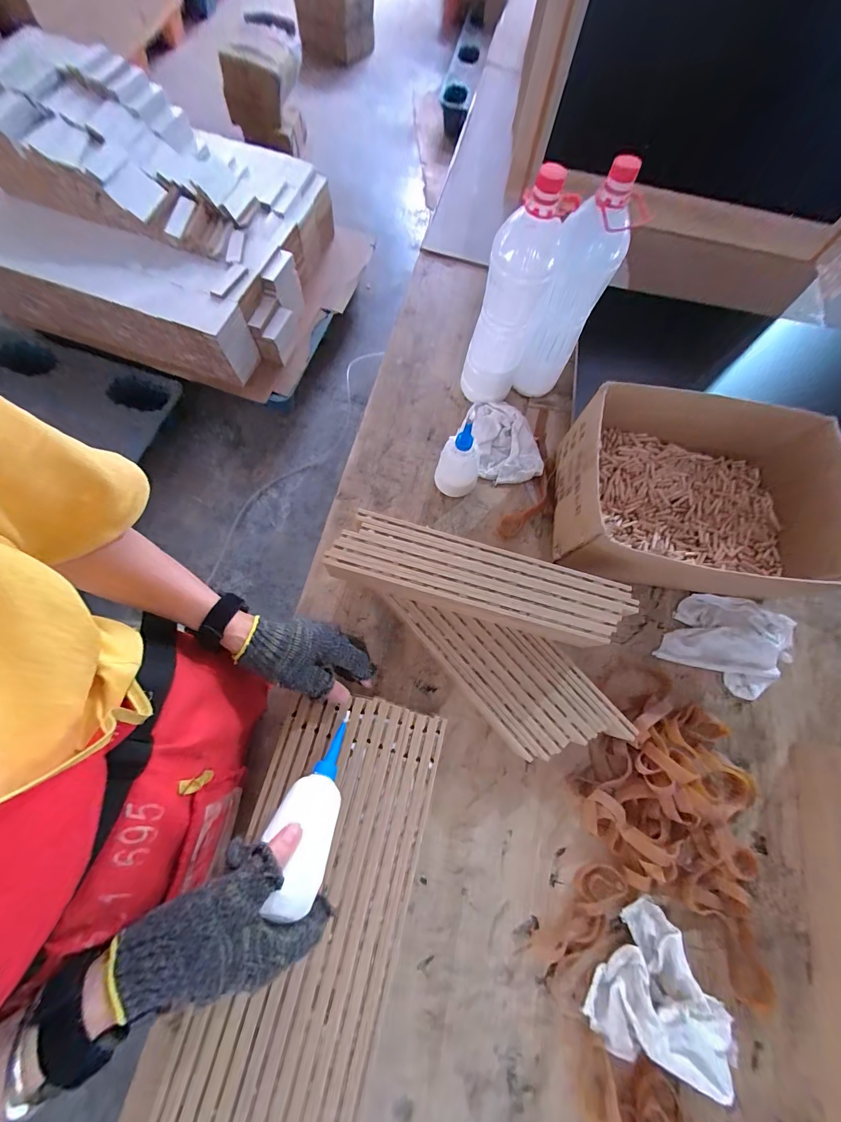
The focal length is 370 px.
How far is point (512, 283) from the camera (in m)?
0.500
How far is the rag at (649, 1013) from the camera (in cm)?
40.8
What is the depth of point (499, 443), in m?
0.611
